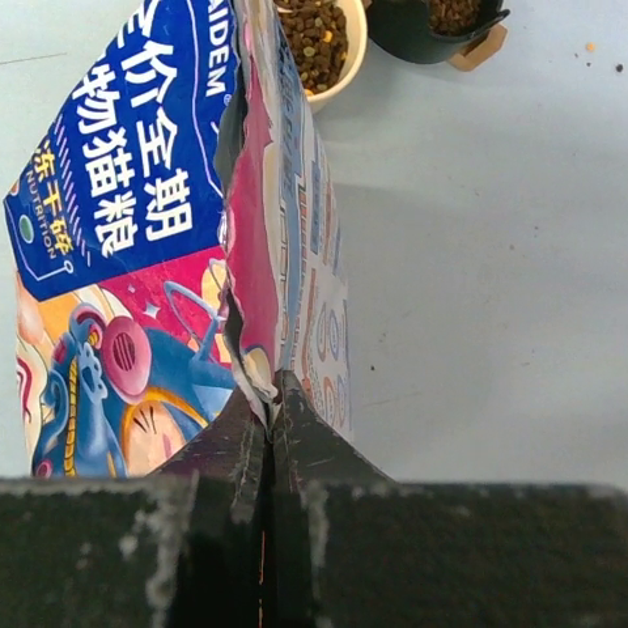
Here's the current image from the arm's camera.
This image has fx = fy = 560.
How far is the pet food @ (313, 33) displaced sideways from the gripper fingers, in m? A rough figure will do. That's 0.03m to the right.
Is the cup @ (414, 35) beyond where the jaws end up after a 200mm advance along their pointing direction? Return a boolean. true
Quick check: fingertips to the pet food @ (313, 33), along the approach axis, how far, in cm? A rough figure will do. Estimated 33cm.
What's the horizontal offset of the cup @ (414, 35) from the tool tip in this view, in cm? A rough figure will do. Best guess: 11cm to the right.
